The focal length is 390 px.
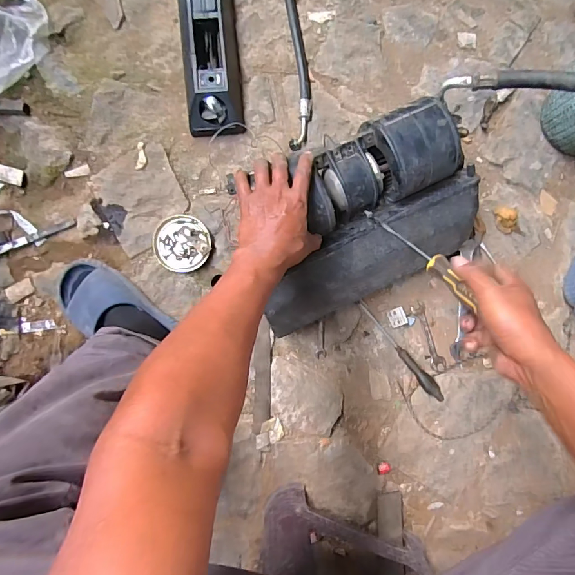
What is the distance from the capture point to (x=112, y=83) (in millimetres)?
788

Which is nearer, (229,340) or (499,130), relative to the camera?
(229,340)

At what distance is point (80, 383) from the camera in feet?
1.715

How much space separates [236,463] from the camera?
73.2 centimetres

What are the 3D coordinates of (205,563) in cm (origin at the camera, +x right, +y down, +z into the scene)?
(-4.7, 16.3, 23.5)

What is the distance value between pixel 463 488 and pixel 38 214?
0.963m

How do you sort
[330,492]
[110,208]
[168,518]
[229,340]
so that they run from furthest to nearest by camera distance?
[110,208]
[330,492]
[229,340]
[168,518]

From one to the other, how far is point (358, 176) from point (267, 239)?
17.4cm

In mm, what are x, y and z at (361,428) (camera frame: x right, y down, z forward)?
(146, 274, 748)

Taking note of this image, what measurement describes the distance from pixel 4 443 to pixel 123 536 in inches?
10.12

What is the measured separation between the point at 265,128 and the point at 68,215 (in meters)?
0.406

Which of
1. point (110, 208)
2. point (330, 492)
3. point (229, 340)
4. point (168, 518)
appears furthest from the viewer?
point (110, 208)

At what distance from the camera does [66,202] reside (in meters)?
0.790

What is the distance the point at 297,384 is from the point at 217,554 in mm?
330

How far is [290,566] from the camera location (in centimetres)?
51.5

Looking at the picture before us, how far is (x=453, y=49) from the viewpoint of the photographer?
0.790 metres

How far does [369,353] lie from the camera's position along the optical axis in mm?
758

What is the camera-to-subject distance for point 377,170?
54.8 cm

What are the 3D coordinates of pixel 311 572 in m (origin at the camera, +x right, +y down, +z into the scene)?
(0.034, 0.385, 0.522)

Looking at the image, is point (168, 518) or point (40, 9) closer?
point (168, 518)

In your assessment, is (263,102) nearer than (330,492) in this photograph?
No

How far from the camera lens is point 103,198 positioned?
79.0cm

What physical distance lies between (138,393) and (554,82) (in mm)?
598
